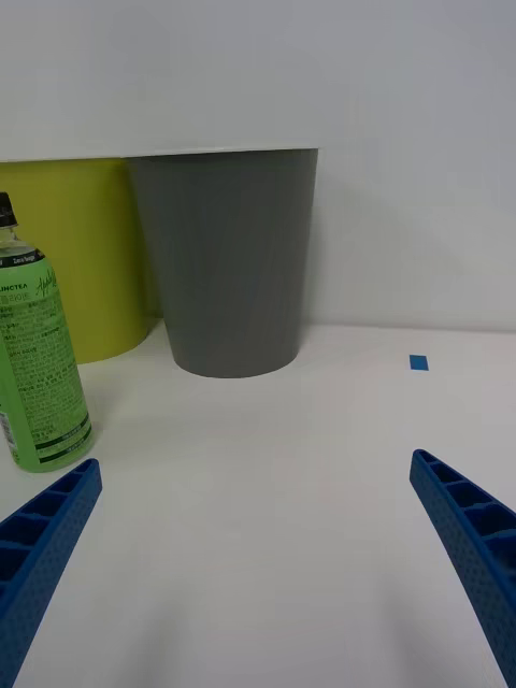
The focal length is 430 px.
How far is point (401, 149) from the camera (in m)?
0.49
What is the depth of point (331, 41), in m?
0.45
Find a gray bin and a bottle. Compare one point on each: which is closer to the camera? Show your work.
Gray bin: at (228, 256), depth: about 39.8 cm
Bottle: at (43, 412), depth: about 31.3 cm
Compare the depths: 31.3 < 39.8
Answer: bottle
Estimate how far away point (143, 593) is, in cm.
23.6
